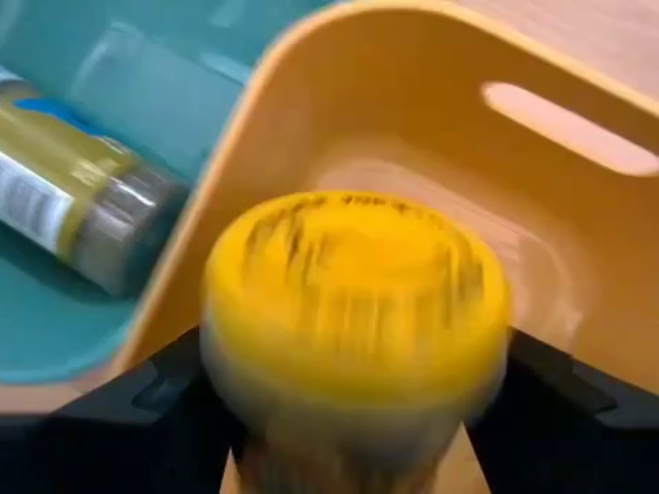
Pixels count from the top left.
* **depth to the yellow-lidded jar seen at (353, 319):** 2.7 inches
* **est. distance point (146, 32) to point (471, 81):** 5.1 inches
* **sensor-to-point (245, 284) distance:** 2.8 inches
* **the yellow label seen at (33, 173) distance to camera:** 5.2 inches
